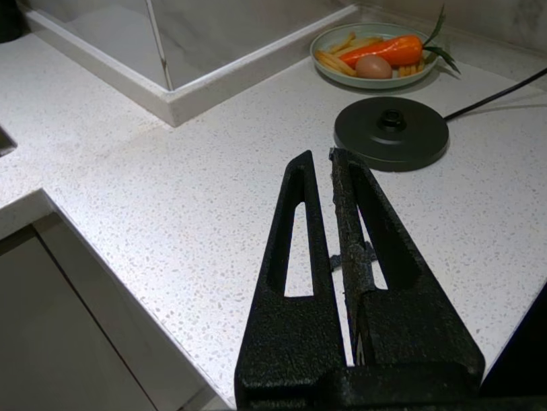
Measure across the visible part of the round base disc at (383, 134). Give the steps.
Actual span ~ 13.7 cm
Edge pixels: (334, 134), (448, 134)
Span in pixels = 448 - 334 = 114 px
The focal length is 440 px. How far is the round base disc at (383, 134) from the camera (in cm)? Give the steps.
Distance from the camera = focal length * actual span / span in pixels = 440 * 13.7 / 114 = 52.9 cm
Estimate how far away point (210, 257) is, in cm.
42.0
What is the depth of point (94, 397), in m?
0.756
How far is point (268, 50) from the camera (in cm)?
65.3
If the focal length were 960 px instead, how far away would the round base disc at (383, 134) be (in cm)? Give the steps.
Distance from the camera = focal length * actual span / span in pixels = 960 * 13.7 / 114 = 115.4 cm
